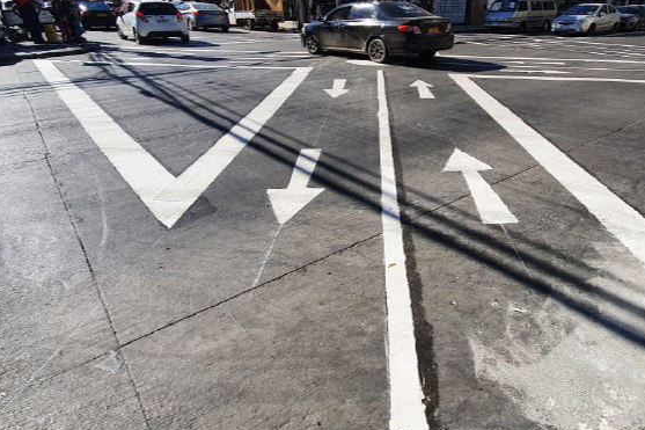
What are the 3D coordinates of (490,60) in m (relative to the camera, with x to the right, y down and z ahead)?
(5.13, -4.68, 11.71)

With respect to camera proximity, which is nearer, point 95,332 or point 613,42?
point 95,332

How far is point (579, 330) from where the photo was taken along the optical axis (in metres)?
2.34

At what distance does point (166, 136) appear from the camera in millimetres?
6066

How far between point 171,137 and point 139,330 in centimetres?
383

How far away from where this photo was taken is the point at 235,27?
28602 millimetres

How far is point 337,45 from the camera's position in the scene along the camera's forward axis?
12280 mm

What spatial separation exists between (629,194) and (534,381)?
272 cm

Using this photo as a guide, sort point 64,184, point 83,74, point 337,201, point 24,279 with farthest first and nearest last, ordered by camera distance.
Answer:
point 83,74
point 64,184
point 337,201
point 24,279

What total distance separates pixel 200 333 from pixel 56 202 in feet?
8.63

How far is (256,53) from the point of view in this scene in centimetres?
1423

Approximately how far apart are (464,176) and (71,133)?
213 inches

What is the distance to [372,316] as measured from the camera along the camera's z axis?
261 centimetres

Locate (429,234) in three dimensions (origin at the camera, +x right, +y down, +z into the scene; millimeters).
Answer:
(886, 157, 3364)

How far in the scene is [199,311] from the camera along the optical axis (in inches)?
112

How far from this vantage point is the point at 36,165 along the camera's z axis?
5327mm

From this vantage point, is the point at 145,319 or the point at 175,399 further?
the point at 145,319

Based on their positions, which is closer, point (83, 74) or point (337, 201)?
point (337, 201)

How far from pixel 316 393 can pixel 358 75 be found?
28.2 feet

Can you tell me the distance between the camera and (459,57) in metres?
12.3

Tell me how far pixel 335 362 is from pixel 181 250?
1.68 metres

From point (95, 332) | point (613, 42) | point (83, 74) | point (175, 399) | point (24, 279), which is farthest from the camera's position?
point (613, 42)

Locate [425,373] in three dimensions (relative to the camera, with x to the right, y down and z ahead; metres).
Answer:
(0.55, 0.81, 2.20)
